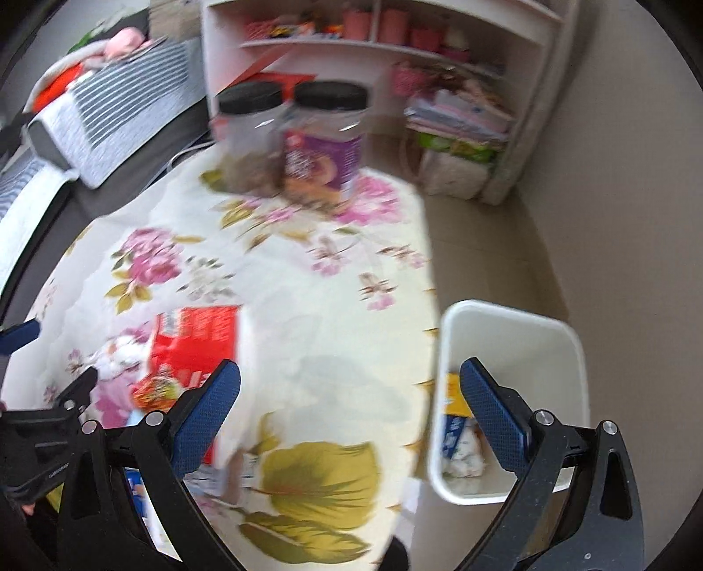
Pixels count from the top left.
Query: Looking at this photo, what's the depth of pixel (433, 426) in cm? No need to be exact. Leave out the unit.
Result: 22
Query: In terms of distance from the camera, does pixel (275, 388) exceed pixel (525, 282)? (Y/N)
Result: N
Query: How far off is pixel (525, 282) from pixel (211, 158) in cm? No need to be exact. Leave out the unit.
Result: 85
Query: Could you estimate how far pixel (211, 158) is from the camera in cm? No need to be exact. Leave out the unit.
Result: 42
